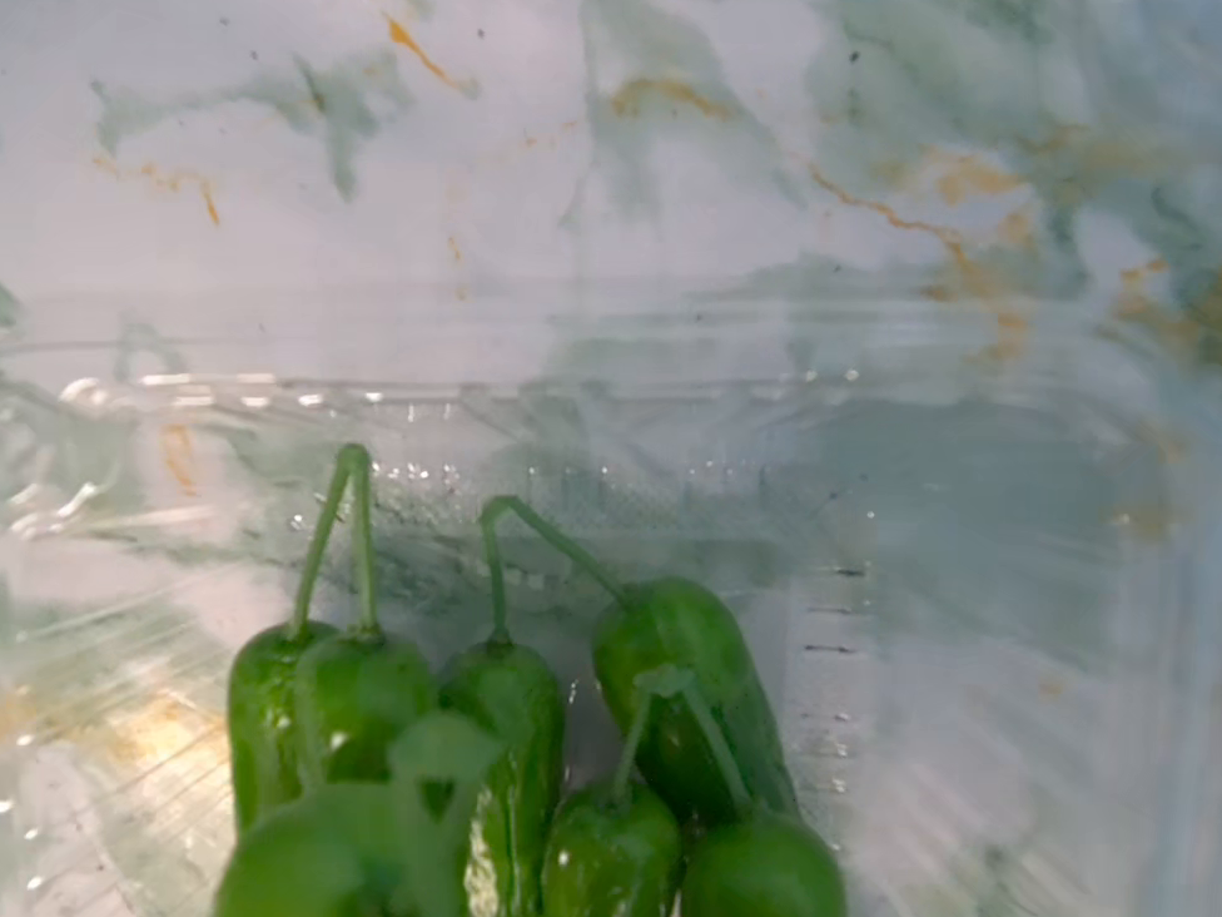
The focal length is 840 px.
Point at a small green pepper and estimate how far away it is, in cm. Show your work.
Pixel: (615, 857)
Edge pixels: (548, 837), (683, 859)
Apparent size = √((683 − 548)² + (859 − 837)²) = 137 px
Actual size ≈ 1.9 cm
Distance from the camera = focal length × actual size ÷ apparent size = 840 × 1.9 ÷ 137 = 11.6 cm
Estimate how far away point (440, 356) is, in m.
0.14
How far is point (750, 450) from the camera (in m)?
0.13
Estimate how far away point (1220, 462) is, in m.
0.13
